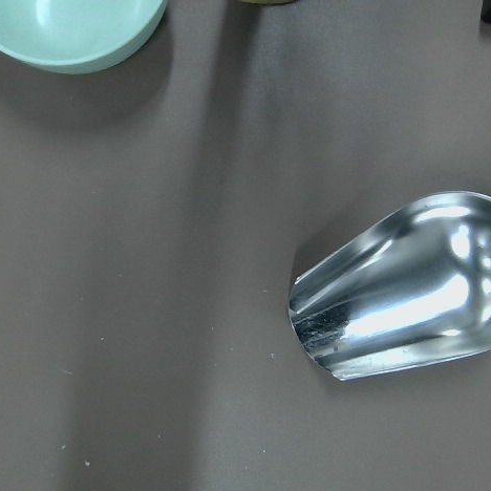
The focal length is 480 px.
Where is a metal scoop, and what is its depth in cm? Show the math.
Pixel: (419, 283)
Endpoints: (411, 202), (445, 361)
Size in pixels = √((445 - 411)² + (361 - 202)²) = 163 px
Actual size ≈ 9.9 cm
Depth = focal length · actual size / size in pixels = 480 · 9.9 / 163 = 29.2 cm
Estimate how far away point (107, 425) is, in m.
0.323
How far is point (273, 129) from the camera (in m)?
0.330
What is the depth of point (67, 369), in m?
0.326
